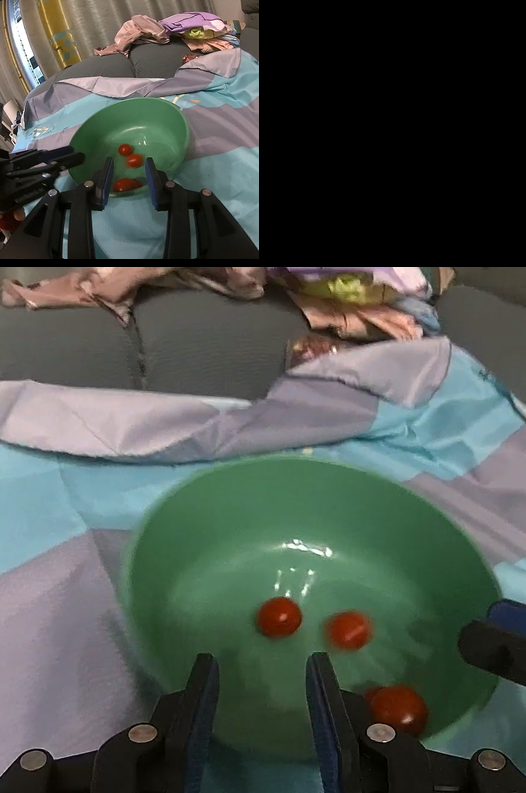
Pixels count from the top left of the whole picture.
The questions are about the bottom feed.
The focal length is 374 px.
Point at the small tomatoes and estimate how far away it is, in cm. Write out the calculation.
Location: (279, 617)
Opposite edges: (257, 629), (299, 608)
Size in the image = √((299 − 257)² + (629 − 608)²) = 47 px
Physical size ≈ 3.0 cm
Depth = focal length × physical size / size in the image = 374 × 3.0 / 47 = 23.9 cm
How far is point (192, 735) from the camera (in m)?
0.080
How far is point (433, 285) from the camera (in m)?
0.645
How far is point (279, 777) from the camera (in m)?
0.173
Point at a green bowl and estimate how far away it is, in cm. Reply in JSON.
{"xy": [208, 515], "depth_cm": 24.0}
